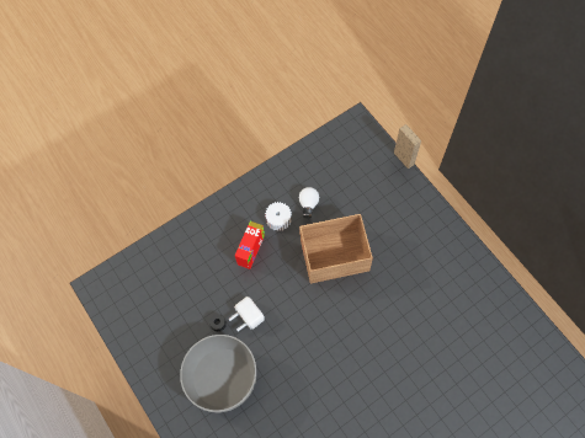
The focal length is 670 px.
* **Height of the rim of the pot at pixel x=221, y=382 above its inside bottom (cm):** 4.2 centimeters
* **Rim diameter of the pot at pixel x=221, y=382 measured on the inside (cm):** 9.6 centimeters
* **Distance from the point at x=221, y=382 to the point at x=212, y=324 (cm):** 8.0 centimeters
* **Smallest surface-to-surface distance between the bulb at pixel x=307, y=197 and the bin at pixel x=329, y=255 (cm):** 2.7 centimeters
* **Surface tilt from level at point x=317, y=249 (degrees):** 0 degrees
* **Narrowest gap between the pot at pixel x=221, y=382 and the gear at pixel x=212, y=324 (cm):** 2.0 centimeters
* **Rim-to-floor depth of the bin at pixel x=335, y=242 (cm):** 5.5 centimeters
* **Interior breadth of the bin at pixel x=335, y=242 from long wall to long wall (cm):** 6.6 centimeters
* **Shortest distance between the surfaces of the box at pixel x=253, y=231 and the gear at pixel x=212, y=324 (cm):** 8.0 centimeters
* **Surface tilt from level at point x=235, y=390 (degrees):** 1 degree
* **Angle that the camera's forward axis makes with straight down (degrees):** 23 degrees
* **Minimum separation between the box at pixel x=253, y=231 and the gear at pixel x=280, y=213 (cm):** 1.4 centimeters
